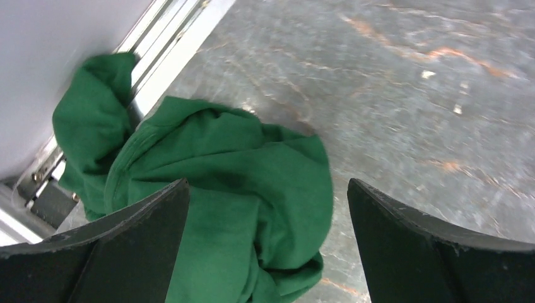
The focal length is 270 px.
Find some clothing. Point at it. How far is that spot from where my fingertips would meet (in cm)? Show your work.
Where the fingertips would meet: pixel (268, 186), depth ≈ 14.9 cm
Clothing: pixel (253, 166), depth ≈ 21.7 cm
Ahead = object depth − fingertip depth = 21.7 − 14.9 = 6.8 cm
Right of the fingertips ≈ -1.3 cm
Down from the fingertips ≈ -0.7 cm
Total distance = √(ahead² + right² + down²) = √(6.8² + (-1.3)² + (-0.7)²) = 7.0 cm
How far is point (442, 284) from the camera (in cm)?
6.8
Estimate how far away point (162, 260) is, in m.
0.112
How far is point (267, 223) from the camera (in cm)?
23.0
